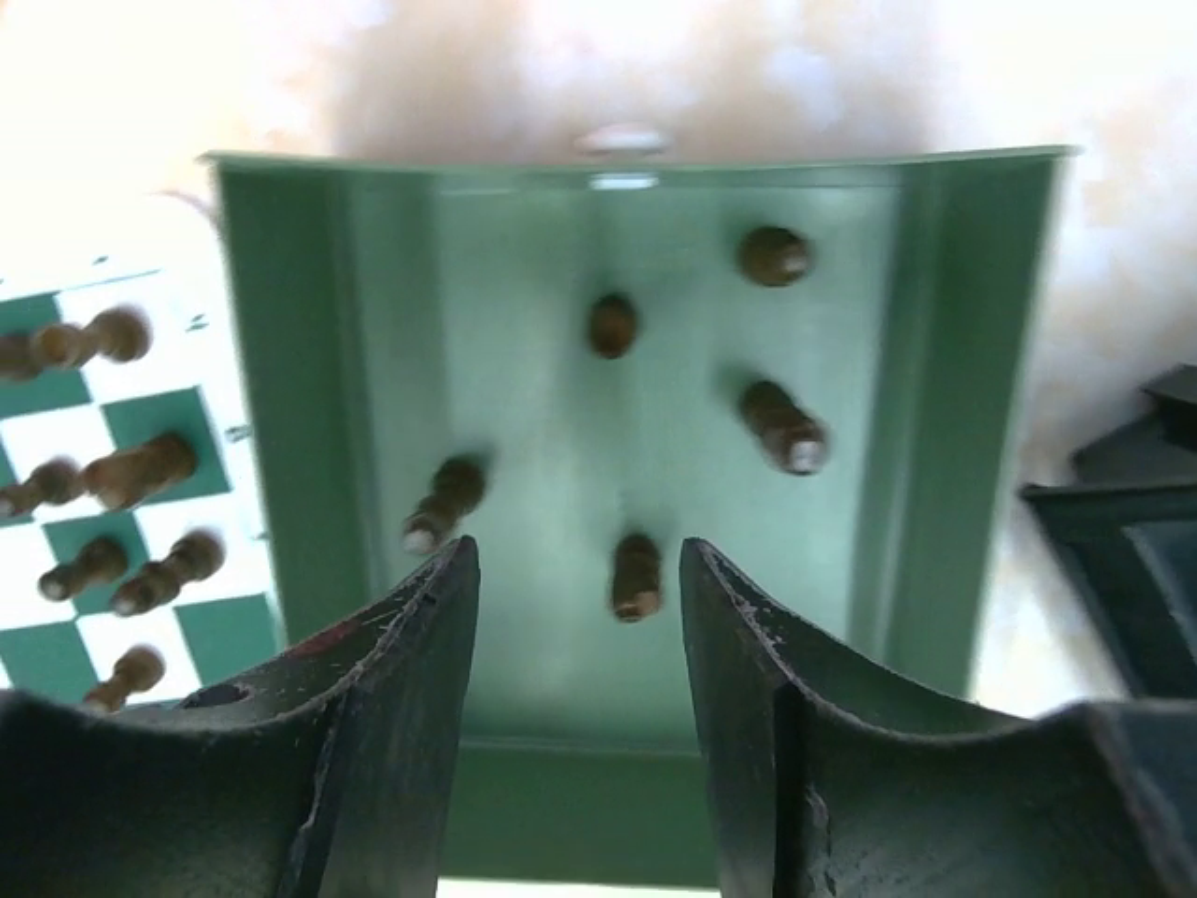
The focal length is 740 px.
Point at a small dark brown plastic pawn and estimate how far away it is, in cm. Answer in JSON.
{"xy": [792, 438], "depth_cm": 17.7}
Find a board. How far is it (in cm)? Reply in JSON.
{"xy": [156, 262], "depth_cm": 22.7}
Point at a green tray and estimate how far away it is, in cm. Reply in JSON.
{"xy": [414, 300], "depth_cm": 22.5}
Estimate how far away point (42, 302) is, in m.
0.232
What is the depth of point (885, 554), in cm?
23.5
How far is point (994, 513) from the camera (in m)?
0.176
